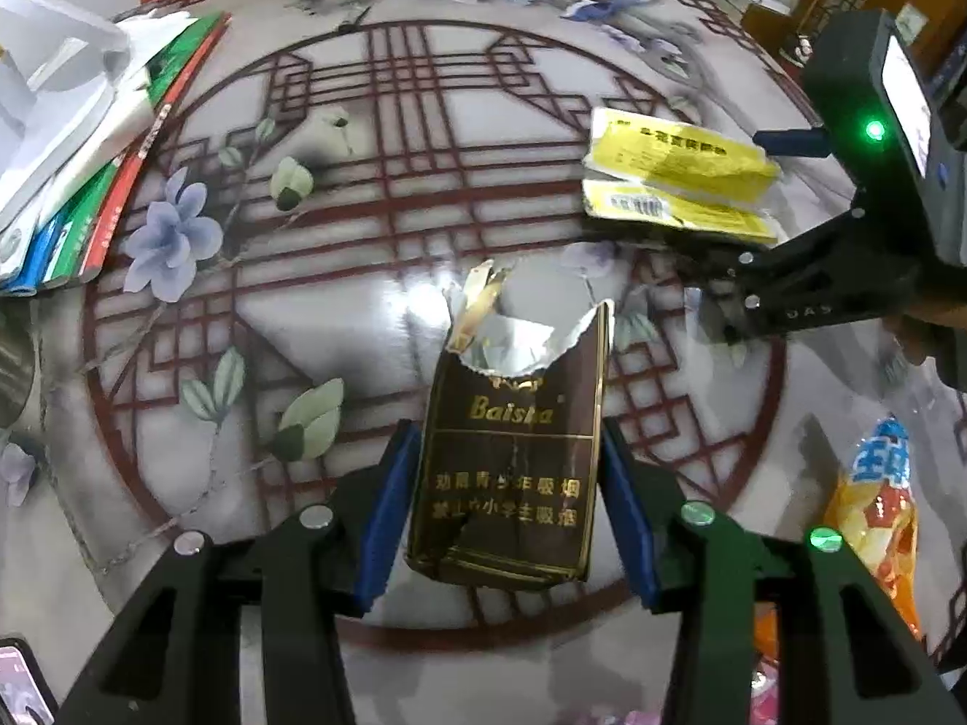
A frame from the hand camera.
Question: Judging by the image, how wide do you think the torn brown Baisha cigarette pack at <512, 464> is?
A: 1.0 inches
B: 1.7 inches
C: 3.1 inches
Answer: B

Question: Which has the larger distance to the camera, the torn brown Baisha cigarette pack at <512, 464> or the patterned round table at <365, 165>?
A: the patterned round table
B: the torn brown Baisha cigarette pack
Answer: A

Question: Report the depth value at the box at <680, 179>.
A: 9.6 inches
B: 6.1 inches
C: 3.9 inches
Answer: A

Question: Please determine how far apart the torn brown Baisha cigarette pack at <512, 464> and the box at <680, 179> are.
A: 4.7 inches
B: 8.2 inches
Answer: B

